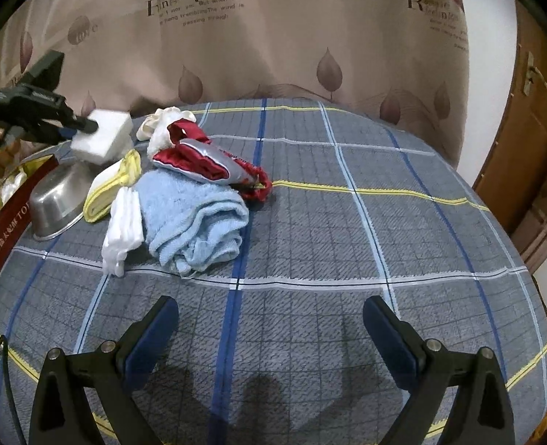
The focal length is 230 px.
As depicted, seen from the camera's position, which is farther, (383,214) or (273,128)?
(273,128)

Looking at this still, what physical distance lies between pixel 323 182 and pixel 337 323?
0.150m

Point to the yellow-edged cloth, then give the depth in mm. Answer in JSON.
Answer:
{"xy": [113, 186], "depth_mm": 166}

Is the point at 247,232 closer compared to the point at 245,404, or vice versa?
the point at 245,404

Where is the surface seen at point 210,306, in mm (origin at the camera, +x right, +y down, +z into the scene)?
(-38, 50, 125)

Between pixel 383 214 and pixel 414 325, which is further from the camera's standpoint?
pixel 383 214

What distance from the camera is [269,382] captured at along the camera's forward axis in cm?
9.2

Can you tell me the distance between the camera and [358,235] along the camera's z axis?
17.4 centimetres

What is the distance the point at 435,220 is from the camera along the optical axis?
0.192 metres

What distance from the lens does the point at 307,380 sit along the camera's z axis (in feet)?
0.307

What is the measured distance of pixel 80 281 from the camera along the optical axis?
12.8cm

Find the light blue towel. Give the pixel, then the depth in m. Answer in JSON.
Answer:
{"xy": [195, 225], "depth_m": 0.133}

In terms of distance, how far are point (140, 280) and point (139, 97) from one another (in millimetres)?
429

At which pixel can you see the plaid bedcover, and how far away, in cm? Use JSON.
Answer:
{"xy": [382, 221], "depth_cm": 18.7}

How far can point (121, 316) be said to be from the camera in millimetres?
111

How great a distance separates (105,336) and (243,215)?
0.410 feet

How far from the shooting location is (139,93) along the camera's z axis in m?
0.357

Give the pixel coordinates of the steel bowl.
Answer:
(58, 199)

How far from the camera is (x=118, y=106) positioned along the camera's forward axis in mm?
366

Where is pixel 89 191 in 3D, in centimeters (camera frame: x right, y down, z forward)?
(-19.8, -3.6, 18.2)

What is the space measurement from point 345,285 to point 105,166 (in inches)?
11.47

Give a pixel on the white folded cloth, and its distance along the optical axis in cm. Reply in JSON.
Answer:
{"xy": [124, 229], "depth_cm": 12.8}
